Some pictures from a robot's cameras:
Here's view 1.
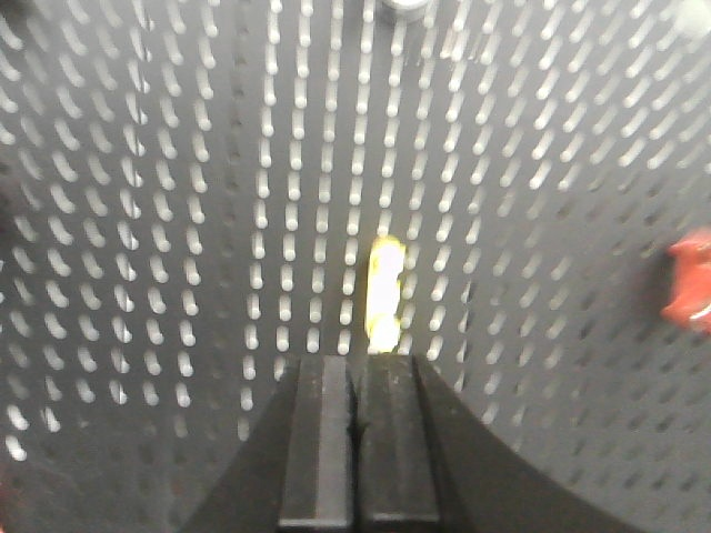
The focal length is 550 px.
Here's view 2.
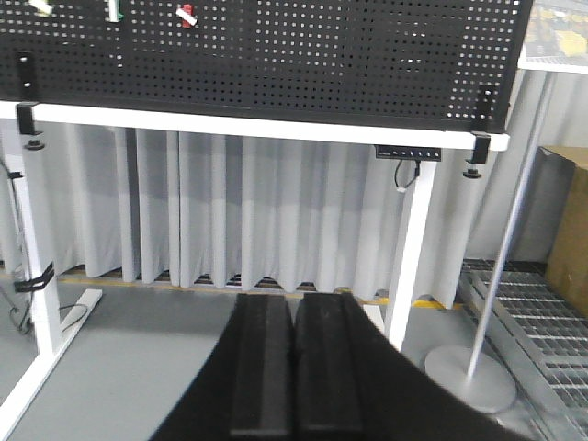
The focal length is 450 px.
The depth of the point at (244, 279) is 179.8 cm.
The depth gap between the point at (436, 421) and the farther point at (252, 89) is 80.5 cm.
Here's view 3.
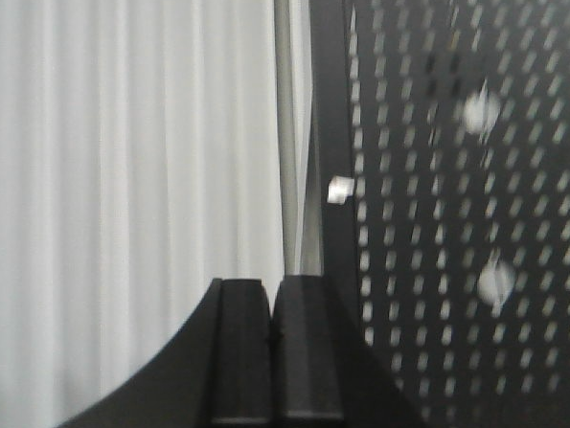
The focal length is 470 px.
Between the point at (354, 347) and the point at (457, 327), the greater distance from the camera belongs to the point at (457, 327).
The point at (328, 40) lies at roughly 30.4 cm from the camera.
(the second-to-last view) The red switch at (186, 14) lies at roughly 81.1 cm from the camera.
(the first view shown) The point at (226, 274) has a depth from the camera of 27.9 cm.
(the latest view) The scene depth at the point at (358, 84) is 30.3 cm.
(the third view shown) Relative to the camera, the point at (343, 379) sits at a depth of 7.8 cm.
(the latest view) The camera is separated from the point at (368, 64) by 30.4 cm.
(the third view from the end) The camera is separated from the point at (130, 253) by 27.5 cm.
